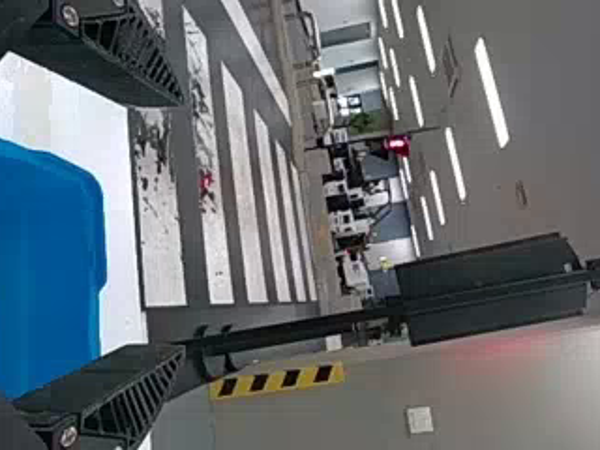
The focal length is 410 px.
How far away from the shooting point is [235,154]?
147.48 inches

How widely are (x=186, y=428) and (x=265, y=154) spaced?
3297mm

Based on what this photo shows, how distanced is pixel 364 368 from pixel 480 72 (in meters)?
3.51

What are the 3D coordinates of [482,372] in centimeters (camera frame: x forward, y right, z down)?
(208.6, 97.3, 78.5)

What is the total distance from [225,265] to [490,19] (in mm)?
3486

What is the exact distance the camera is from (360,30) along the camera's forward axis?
7896 mm

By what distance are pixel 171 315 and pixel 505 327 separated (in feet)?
5.31

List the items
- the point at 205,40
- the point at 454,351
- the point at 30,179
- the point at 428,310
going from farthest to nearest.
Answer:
the point at 205,40 → the point at 454,351 → the point at 428,310 → the point at 30,179

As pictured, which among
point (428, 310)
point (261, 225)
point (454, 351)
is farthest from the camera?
point (261, 225)

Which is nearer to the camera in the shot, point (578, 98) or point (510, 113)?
point (578, 98)

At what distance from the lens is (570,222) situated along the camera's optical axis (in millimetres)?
2920

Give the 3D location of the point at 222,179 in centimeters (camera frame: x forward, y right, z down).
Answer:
(331.1, -61.2, -36.7)

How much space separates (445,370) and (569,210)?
5.756 feet

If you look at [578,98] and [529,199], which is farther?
[529,199]

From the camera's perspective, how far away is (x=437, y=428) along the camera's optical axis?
6.910 feet

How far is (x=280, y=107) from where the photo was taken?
6.08m

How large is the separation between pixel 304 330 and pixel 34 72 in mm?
1300

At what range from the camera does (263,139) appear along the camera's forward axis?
490.8 cm

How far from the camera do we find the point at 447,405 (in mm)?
2108

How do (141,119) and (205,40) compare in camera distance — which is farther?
(205,40)

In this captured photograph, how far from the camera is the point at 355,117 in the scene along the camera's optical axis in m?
8.05

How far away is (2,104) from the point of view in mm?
453

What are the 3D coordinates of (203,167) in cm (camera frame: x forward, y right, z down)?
(298.2, -68.4, -41.1)
